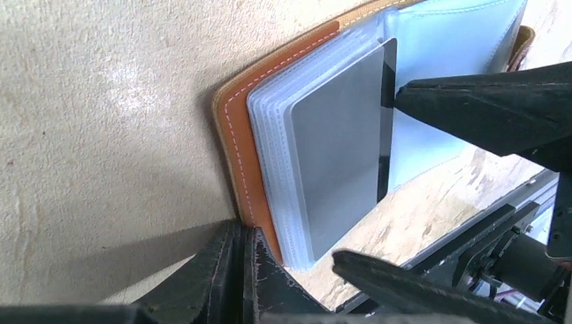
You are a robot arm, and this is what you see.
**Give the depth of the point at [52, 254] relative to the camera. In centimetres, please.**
10.3 centimetres

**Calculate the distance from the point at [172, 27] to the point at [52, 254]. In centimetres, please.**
7.2 centimetres

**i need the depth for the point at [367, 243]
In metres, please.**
0.246 metres

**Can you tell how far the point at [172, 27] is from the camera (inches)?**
3.9 inches

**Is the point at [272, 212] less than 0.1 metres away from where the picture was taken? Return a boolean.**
false

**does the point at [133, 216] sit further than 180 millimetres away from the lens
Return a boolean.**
false

